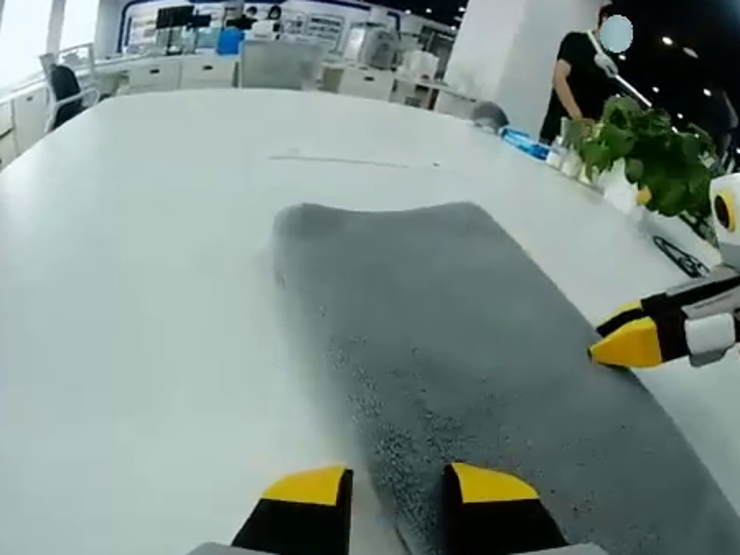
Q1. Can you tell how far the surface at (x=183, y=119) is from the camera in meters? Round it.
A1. 0.49 meters

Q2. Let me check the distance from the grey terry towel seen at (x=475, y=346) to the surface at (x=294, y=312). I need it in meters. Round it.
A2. 0.10 meters

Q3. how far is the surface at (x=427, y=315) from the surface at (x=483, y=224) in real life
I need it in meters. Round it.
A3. 0.13 meters

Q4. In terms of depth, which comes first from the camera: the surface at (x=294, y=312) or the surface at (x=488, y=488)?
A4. the surface at (x=488, y=488)

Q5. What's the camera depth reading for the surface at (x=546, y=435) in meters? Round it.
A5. 0.13 meters

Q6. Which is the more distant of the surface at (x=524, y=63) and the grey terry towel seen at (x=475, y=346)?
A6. the surface at (x=524, y=63)

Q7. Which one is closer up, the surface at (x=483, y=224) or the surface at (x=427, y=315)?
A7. the surface at (x=427, y=315)

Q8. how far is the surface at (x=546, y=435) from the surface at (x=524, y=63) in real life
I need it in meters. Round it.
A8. 3.46 meters

